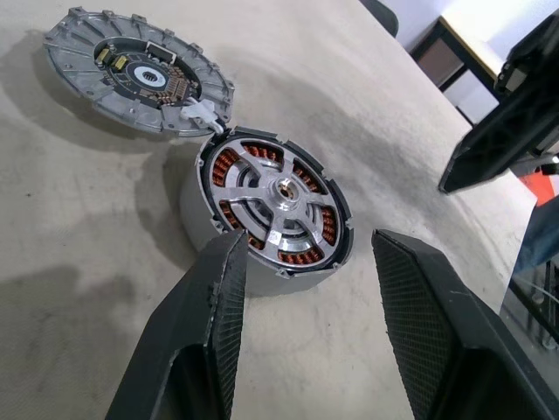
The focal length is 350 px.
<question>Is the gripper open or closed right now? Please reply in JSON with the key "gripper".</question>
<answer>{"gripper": "open"}</answer>
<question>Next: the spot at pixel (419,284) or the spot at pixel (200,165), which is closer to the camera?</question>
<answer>spot at pixel (419,284)</answer>
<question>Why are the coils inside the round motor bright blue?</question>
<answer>The coils inside the motor are actually a reddish-orange copper color, not blue.</answer>
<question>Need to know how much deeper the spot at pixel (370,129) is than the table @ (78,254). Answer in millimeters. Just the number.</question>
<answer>224</answer>
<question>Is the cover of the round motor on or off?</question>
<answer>Off, lying beside it</answer>
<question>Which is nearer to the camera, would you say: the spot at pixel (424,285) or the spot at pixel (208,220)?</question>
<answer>spot at pixel (424,285)</answer>
